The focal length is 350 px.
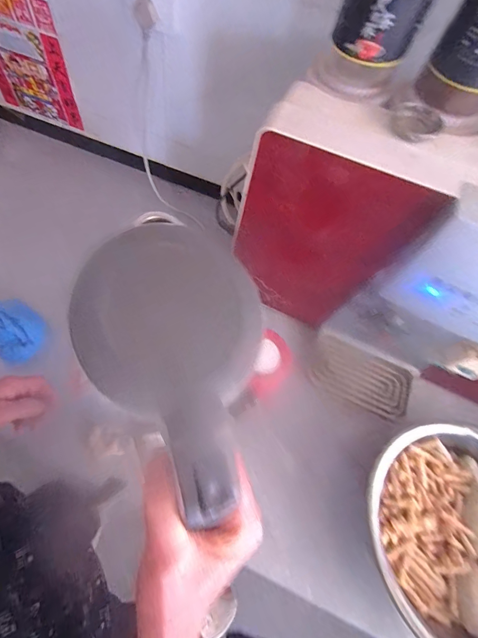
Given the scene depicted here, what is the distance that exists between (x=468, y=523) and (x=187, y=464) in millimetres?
559

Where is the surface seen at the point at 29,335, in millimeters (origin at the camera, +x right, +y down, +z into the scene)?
(-359, 19, 561)

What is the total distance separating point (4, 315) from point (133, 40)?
21.59 inches

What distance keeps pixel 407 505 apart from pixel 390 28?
0.599m

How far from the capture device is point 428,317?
43.7 cm

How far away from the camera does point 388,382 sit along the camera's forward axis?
0.688 m

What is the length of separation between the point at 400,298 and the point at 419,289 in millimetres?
29

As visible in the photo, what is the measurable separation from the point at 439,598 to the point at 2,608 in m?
0.569

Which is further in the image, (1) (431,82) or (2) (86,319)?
(1) (431,82)

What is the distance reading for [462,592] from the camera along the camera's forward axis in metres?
0.586

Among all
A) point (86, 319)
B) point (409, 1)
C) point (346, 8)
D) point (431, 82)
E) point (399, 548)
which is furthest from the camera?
point (399, 548)

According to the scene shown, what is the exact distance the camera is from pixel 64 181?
78.9cm

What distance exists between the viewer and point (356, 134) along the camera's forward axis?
0.352 metres

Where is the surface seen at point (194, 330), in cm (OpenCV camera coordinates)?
(-3.2, 0.3, 23.2)

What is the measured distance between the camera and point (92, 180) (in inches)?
31.31

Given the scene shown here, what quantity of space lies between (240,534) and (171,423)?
0.084 metres

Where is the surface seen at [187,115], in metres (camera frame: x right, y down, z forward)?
(-0.108, -0.413, 0.621)

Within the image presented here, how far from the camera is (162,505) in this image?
0.211 meters

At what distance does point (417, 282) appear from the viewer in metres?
0.398

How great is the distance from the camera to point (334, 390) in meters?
0.666

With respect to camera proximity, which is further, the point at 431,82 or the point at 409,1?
the point at 431,82

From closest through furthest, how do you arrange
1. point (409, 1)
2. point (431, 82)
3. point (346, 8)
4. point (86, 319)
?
point (86, 319), point (409, 1), point (346, 8), point (431, 82)

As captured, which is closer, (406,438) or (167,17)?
(167,17)
